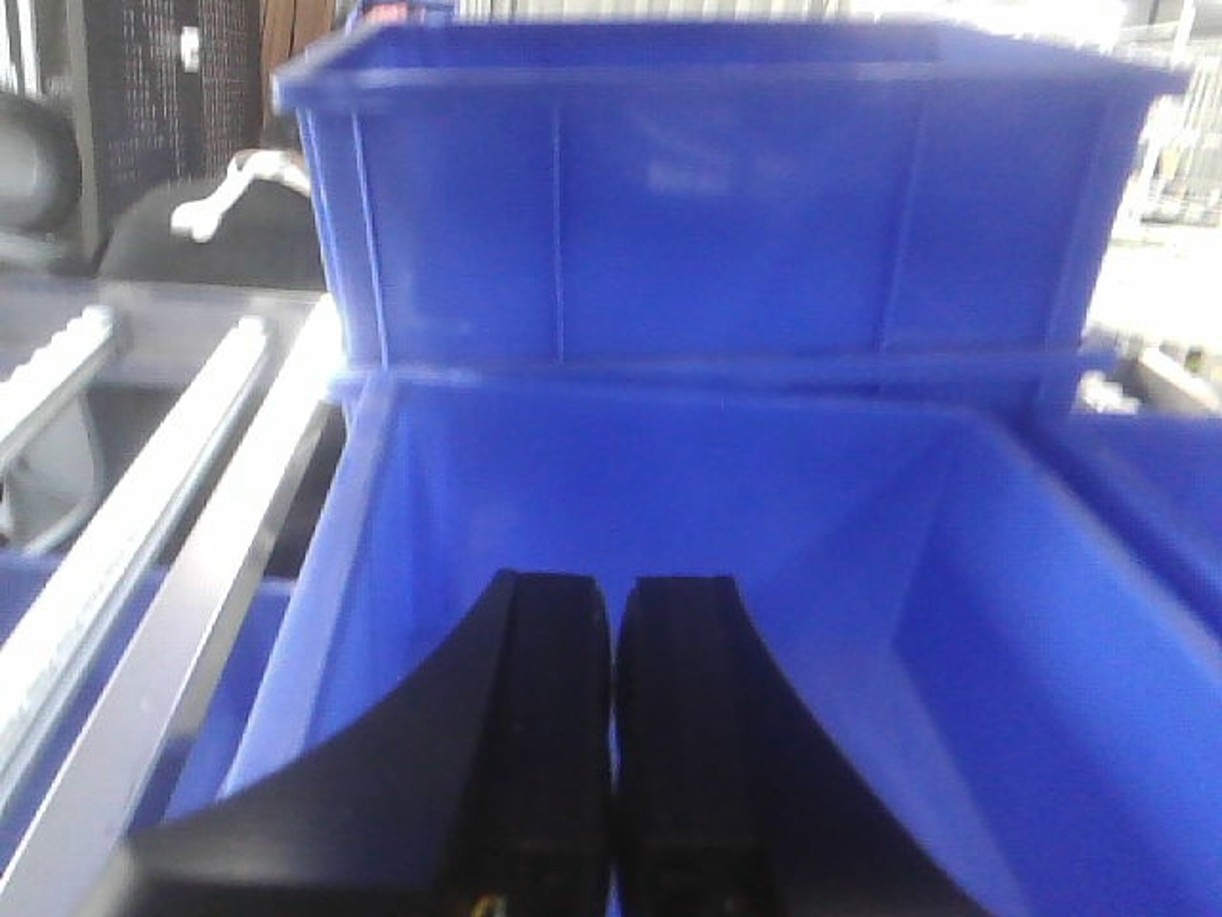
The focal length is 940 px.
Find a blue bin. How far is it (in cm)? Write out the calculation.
Pixel: (659, 190)
Edges: (318, 197), (1123, 181)
Size in pixels = sqrt((1123 - 318)^2 + (197 - 181)^2) = 805 px
Physical size: about 42.8 cm
Depth = focal length * physical size / size in pixels = 940 * 42.8 / 805 = 50.0 cm
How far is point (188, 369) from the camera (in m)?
0.952
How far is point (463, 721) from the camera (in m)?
0.085
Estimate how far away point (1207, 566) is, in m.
0.415
